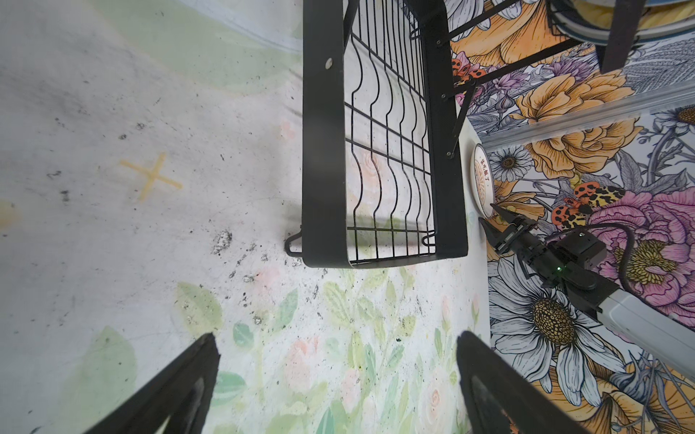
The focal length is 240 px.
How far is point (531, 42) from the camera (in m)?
0.529
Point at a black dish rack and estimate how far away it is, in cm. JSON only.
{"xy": [382, 179], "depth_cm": 31.9}
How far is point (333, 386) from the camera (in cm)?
24.3
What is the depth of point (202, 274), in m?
0.169
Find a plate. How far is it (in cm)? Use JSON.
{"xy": [486, 186], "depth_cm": 73.6}
